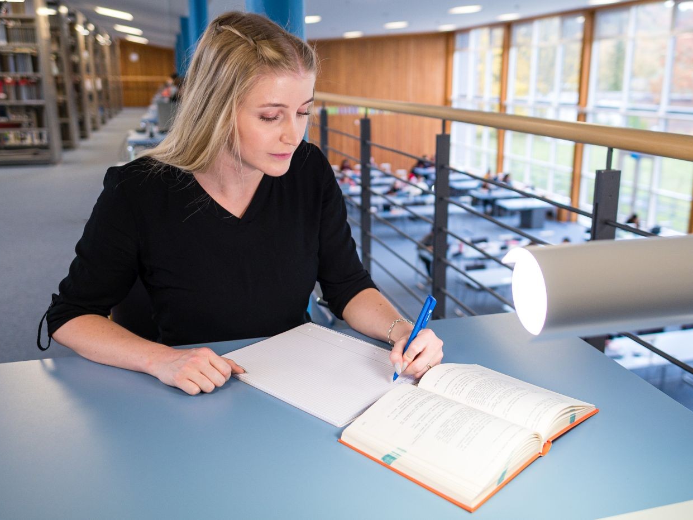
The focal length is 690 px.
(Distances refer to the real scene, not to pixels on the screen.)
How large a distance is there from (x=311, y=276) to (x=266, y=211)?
149mm

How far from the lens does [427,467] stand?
677mm

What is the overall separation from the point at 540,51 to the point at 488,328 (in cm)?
1182

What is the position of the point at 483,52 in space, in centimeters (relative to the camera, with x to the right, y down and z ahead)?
(278, -421, 1367)

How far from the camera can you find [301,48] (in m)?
1.14

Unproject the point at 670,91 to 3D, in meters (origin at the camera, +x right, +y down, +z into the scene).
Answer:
(4.40, -2.29, 8.94)

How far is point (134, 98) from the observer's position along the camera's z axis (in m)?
23.1

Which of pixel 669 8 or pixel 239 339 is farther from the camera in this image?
pixel 669 8

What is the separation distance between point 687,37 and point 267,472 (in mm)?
9591

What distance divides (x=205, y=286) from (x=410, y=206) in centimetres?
926

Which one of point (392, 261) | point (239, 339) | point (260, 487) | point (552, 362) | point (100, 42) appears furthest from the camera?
point (100, 42)

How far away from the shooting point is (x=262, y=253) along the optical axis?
1.23m

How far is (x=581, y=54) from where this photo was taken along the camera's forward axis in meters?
10.5

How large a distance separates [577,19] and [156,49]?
15.9 m

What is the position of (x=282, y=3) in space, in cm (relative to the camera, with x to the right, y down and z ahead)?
(-22, -91, 248)

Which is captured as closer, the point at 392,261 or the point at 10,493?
the point at 10,493

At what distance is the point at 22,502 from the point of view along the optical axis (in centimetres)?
67

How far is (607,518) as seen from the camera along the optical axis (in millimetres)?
494

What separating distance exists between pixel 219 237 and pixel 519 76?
12365mm

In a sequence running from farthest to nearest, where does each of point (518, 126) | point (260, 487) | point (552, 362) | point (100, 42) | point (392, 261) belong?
point (100, 42), point (392, 261), point (518, 126), point (552, 362), point (260, 487)

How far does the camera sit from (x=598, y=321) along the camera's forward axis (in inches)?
13.3

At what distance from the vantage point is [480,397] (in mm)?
793

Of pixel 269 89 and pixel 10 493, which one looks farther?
pixel 269 89
